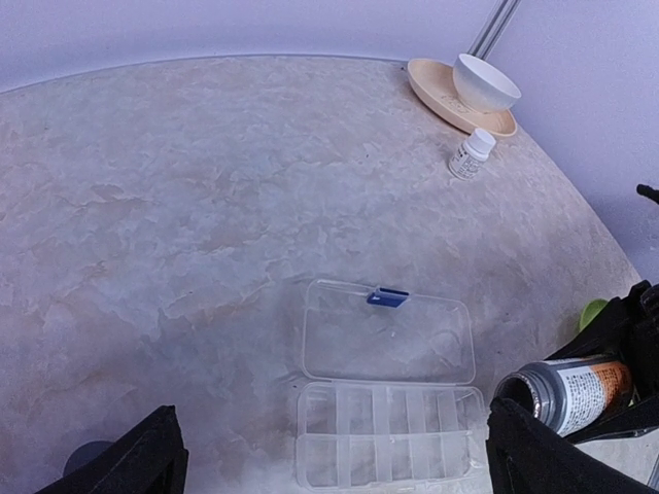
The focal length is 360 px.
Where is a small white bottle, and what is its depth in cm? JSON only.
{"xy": [472, 153], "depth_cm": 37.5}
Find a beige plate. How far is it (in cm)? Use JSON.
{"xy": [430, 77], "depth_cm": 53.5}
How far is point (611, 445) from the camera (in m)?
0.252
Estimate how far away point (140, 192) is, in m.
0.258
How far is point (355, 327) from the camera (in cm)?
25.1
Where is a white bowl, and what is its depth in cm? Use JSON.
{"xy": [484, 87], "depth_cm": 47.3}
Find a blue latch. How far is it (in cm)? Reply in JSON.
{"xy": [387, 297], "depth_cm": 25.9}
